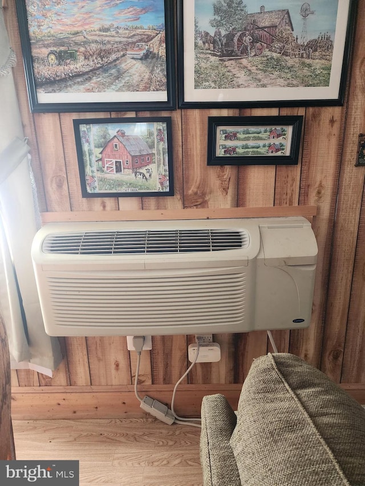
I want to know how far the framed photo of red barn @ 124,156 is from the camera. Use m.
about 2.04 m
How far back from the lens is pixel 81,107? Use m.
about 1.98 m
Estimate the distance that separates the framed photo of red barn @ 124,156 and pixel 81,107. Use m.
about 0.24 m
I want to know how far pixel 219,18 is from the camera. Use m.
about 1.89 m
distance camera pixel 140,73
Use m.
about 1.95 m
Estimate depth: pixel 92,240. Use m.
about 1.98 m
